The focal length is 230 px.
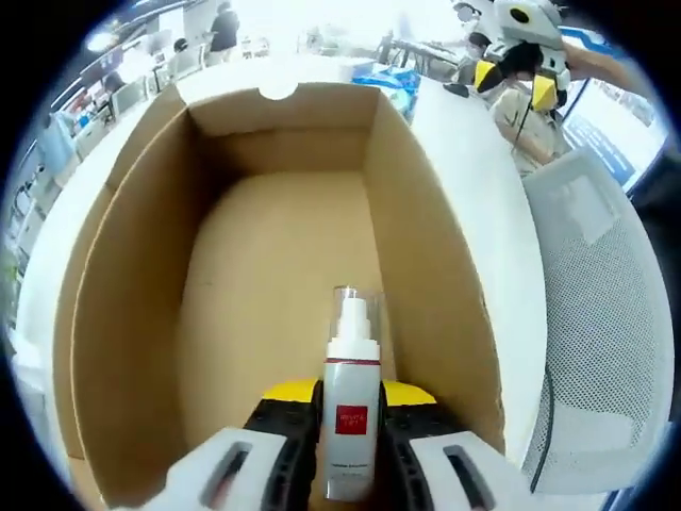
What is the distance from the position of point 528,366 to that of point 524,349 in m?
0.017

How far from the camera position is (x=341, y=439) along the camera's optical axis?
82 millimetres

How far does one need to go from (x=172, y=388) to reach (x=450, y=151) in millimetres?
387

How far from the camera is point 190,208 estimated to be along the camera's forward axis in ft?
0.470

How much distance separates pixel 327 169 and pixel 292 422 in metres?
0.195

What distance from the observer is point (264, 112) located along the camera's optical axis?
124 mm

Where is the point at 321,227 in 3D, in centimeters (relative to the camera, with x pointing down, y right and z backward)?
(-3.8, -2.2, -16.6)

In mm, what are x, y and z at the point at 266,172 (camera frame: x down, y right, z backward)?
(-97, -78, -182)

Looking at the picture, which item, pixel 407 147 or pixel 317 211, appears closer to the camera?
pixel 407 147

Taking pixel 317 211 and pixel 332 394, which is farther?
pixel 317 211

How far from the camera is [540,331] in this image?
15.6 cm

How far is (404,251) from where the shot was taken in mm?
115

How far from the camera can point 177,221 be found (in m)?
0.128

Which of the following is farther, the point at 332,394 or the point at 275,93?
the point at 275,93

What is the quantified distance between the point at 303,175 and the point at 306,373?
0.165 metres

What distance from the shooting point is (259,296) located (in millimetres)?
139

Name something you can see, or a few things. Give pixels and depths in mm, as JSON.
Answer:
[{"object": "spray bottle", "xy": [347, 410], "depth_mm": 88}]

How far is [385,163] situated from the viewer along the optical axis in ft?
0.435
